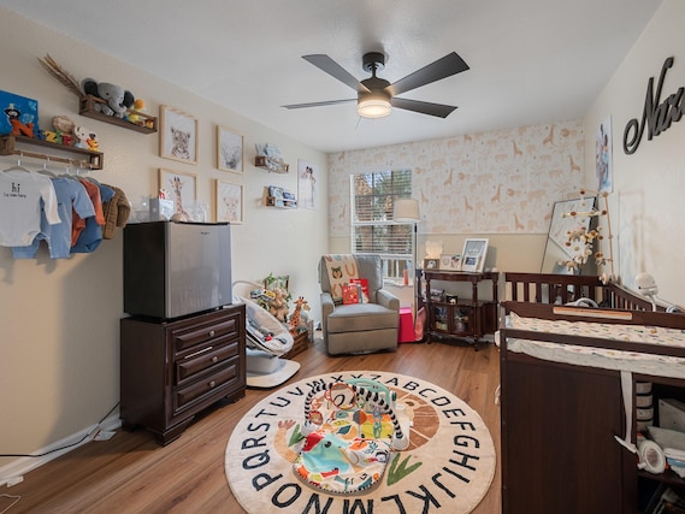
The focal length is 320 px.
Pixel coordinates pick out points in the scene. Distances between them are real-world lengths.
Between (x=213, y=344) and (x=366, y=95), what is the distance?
205 centimetres

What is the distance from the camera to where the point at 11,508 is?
159cm

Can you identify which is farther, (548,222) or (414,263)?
(414,263)

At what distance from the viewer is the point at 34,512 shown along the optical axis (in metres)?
1.57

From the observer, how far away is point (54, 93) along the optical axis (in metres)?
2.02

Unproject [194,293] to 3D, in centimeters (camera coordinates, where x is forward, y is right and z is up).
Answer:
(224, -101, -25)

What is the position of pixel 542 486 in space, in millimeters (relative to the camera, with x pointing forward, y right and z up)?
(1137, 730, -839)

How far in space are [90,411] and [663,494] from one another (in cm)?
295

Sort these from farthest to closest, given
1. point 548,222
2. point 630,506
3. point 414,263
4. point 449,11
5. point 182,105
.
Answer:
point 414,263, point 548,222, point 182,105, point 449,11, point 630,506

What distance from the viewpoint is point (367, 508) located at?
146 centimetres

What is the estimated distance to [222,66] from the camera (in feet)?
7.90

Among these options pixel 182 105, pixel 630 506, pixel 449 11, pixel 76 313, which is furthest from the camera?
pixel 182 105

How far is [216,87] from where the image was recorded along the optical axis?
108 inches

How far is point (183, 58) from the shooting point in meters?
2.30

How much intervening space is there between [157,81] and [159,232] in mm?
1325

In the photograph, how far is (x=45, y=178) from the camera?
184 cm

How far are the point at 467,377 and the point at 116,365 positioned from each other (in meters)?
2.78

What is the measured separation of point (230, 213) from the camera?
3246 millimetres

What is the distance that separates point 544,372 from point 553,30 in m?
2.04

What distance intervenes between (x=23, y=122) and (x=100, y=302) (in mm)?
1132

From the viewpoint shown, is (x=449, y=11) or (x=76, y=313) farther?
(x=76, y=313)

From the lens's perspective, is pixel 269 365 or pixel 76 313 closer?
pixel 76 313

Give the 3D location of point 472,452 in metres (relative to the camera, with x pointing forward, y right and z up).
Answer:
(1.82, 0.75, -1.13)
